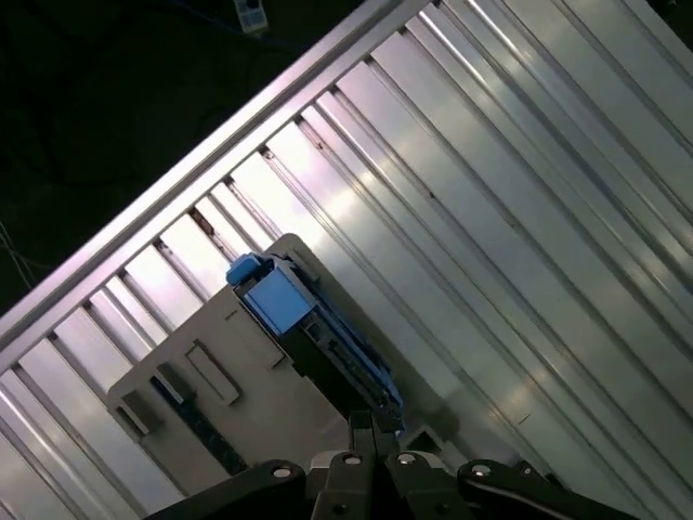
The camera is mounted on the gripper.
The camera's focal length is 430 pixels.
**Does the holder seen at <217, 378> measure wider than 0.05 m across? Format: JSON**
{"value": false}

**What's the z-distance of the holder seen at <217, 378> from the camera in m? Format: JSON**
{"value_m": 0.345}

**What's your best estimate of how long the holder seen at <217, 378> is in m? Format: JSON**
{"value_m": 0.055}

